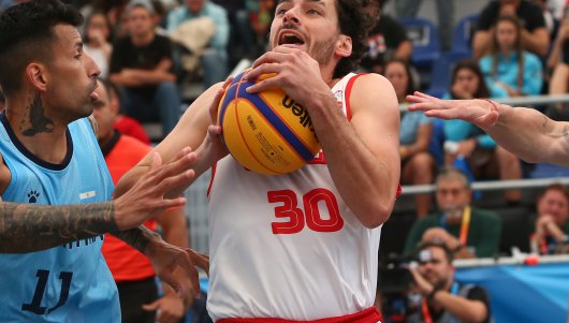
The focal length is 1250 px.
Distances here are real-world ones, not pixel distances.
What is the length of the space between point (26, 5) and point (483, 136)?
7070mm

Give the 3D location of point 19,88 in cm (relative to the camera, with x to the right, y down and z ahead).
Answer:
(-112, -31, 538)

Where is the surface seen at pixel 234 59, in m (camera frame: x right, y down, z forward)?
(-0.59, -1.21, 14.81)

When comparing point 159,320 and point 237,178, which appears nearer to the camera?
point 237,178

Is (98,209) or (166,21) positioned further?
(166,21)

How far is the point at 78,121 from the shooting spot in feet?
19.0

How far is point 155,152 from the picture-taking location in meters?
5.13

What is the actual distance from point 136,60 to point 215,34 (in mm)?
1196

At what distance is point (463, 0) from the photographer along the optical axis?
17.5 metres

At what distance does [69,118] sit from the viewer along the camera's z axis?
5399 mm

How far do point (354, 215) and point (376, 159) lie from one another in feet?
0.86

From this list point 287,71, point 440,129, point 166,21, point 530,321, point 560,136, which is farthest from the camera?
point 166,21

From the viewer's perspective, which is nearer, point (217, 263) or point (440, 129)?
point (217, 263)

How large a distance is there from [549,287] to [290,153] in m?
5.76

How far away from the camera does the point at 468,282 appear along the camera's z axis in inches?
397

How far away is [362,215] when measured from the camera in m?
4.78

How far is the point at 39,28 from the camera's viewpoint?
5.39 m

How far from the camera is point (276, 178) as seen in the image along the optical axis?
4.99 m

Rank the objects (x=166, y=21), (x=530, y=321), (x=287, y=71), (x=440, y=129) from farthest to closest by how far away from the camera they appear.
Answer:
(x=166, y=21), (x=440, y=129), (x=530, y=321), (x=287, y=71)

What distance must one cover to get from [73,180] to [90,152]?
0.26 meters

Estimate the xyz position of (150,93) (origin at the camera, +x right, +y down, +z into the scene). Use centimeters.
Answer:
(-145, -73, 1364)

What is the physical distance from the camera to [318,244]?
16.0 feet

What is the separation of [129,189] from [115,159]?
9.69 ft
